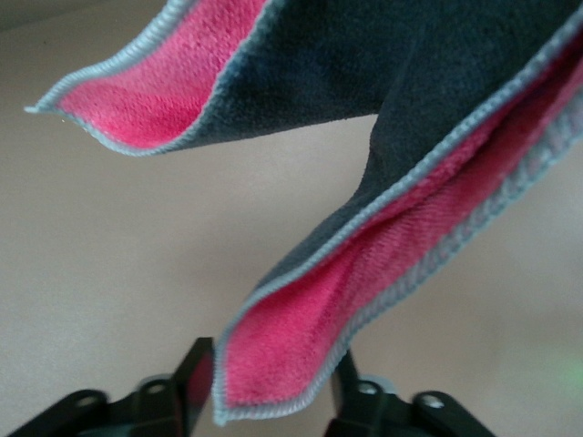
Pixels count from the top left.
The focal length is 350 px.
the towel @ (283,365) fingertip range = 7 mm
